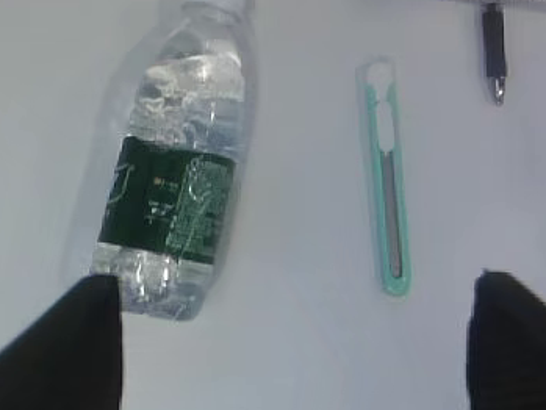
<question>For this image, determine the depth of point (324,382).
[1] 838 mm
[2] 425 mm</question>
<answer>2</answer>
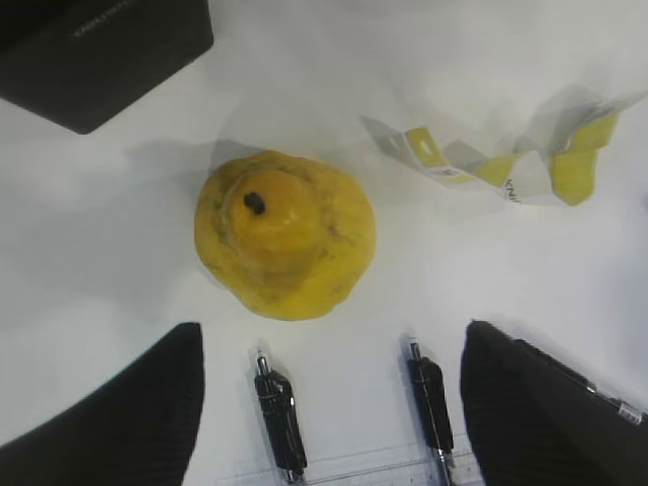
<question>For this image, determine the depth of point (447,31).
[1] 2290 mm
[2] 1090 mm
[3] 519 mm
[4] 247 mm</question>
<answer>4</answer>
